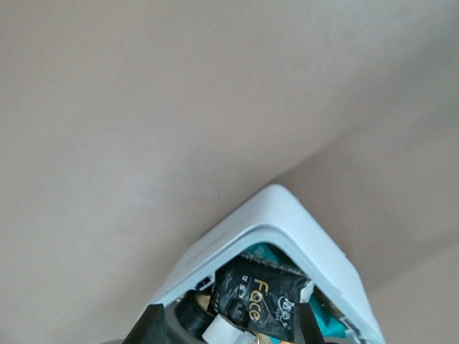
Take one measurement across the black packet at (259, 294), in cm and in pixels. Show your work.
Real size ~ 4.9 cm
Endpoints: (249, 329), (268, 266)
Apparent size = sqrt((268 - 249)**2 + (329 - 266)**2) = 66 px
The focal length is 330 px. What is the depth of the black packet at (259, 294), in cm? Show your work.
Depth = focal length * real size / apparent size = 330 * 4.9 / 66 = 24.5 cm
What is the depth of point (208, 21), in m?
0.286
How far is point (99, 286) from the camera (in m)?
0.397
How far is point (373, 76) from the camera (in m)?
0.285
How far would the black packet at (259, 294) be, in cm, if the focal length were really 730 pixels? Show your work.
Depth = focal length * real size / apparent size = 730 * 4.9 / 66 = 54.2 cm
